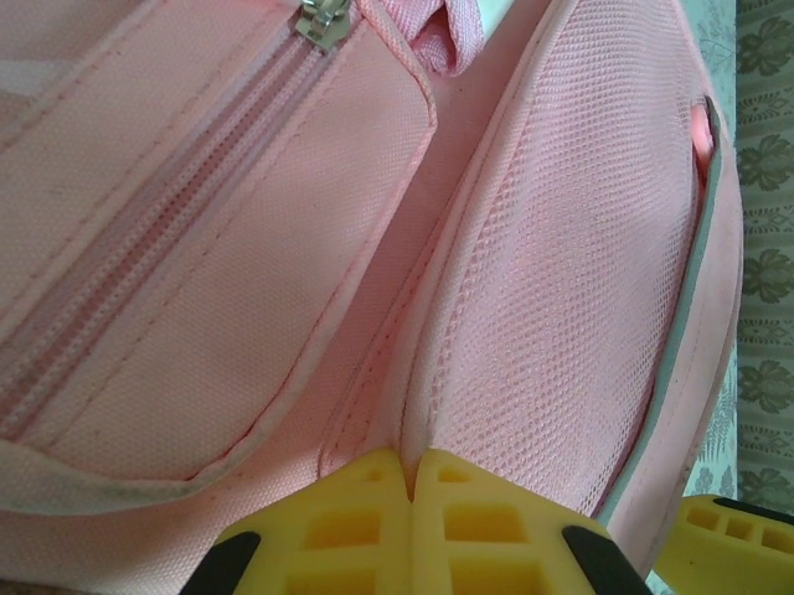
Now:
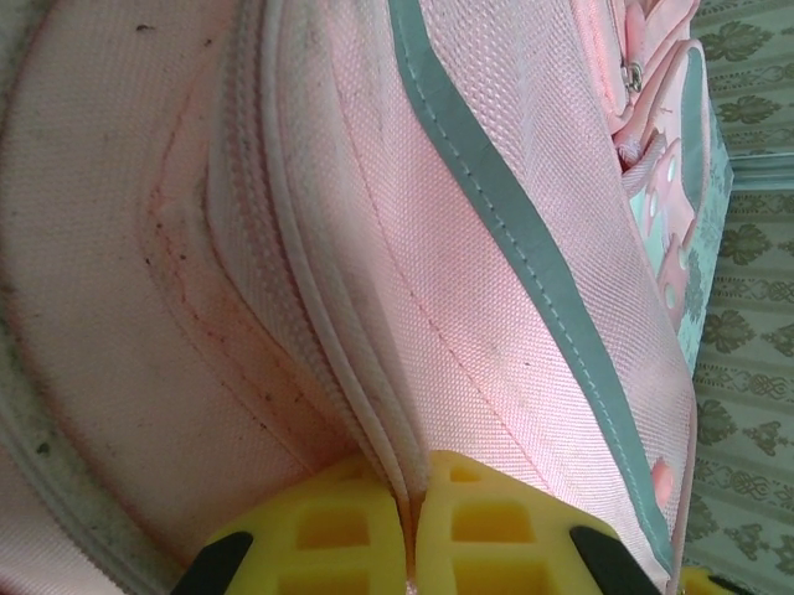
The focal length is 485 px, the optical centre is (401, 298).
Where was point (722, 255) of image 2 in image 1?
[744, 71]
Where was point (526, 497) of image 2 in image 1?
on the gripper
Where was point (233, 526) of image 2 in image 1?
on the gripper
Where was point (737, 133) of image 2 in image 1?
out of view
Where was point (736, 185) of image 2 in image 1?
out of view
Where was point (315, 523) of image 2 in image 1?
on the gripper
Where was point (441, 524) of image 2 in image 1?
on the gripper
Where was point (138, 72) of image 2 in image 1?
out of view
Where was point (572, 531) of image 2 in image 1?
on the gripper
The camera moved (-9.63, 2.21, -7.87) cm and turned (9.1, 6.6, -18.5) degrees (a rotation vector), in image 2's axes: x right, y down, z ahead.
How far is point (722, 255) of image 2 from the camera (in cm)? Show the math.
Same point in image 1: (744, 71)
Lens distortion: small
Without the rotation = (744, 71) rotated by (-9.1, -6.6, 18.5) degrees = (691, 267)
Parallax in x = 691 - 722 = -31 px
Pixels from centre = 691 - 401 = 290 px
Depth = (focal length * move right - pixels from centre * move ahead) / parallax = (485 * (-9.63) - 290 * (-7.87)) / (-31) = (-4670.55 - (-2282.3)) / (-31) = -2388.25 / (-31) = 77.0 cm
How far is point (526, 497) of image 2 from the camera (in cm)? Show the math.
Same point in image 1: it moves with the camera, so can't triangulate
Estimated depth ≈ 7.1 cm
